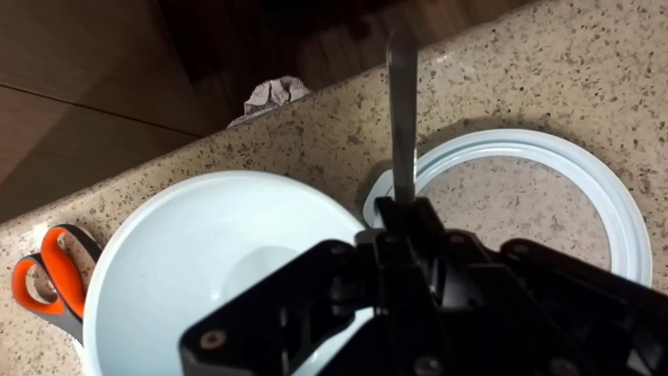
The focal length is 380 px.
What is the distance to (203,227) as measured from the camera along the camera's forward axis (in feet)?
0.834

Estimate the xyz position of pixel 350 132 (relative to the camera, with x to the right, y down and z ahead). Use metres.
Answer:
(0.011, -0.042, 0.285)

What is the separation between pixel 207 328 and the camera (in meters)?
0.088

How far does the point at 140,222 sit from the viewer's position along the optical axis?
8.49 inches

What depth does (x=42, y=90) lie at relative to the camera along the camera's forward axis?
0.503 meters

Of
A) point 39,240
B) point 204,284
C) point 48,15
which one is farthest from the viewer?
point 48,15

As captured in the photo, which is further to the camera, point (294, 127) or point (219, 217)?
point (294, 127)

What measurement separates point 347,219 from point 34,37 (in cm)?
57.4

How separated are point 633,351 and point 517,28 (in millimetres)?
245

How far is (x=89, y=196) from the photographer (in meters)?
0.302

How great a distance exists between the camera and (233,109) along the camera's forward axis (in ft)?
3.701

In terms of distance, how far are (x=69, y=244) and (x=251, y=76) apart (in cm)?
90.3

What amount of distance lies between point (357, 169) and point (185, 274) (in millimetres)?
144

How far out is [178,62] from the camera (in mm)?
1035

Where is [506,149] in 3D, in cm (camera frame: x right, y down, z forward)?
(11.8, -2.8, 26.6)

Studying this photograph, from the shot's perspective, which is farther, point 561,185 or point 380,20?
point 380,20

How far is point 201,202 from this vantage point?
0.232 meters

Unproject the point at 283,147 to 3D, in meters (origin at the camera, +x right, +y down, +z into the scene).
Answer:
(-0.040, -0.031, 0.290)

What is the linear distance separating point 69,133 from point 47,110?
0.123 feet

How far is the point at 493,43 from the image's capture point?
27.6 centimetres

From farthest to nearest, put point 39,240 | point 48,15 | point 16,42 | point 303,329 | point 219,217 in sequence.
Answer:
point 48,15, point 16,42, point 39,240, point 219,217, point 303,329

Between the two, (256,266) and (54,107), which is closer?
(256,266)

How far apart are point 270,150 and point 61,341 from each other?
8.85 inches
